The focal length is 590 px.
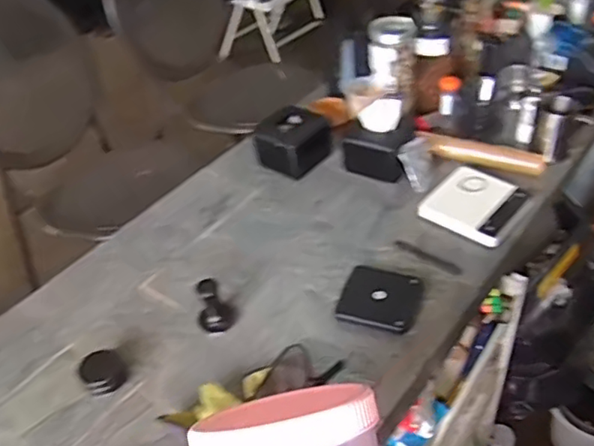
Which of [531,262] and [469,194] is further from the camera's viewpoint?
[531,262]

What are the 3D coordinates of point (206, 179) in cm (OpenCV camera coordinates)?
(-18.9, -8.8, 135.8)

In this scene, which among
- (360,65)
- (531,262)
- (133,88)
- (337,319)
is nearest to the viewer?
(337,319)

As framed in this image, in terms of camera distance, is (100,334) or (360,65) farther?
(360,65)

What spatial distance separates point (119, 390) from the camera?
899 mm

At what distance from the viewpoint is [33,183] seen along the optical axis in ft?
5.93

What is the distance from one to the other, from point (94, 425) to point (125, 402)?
0.05m

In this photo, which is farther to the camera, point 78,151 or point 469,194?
point 78,151

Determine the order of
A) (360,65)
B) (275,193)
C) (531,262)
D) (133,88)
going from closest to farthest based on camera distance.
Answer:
(275,193) < (360,65) < (531,262) < (133,88)

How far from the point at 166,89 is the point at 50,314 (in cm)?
105.4

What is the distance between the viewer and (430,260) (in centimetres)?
102.9

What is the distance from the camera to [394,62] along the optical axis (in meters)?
1.30

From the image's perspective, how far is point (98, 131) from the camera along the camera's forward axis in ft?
6.45

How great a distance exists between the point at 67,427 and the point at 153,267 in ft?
1.07

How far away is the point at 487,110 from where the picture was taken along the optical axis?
142.2cm

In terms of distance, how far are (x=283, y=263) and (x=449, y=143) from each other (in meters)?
0.44

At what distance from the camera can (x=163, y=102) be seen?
197.5 centimetres

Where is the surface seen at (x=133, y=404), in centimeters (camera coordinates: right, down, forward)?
(-23.6, 26.7, 88.1)

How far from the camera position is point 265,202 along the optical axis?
1.21 meters

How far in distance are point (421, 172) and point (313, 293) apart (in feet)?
1.22

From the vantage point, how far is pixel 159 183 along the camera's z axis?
200.6 cm

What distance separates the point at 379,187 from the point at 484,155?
8.90 inches

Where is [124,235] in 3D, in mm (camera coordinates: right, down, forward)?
(-322, 30, 1200)
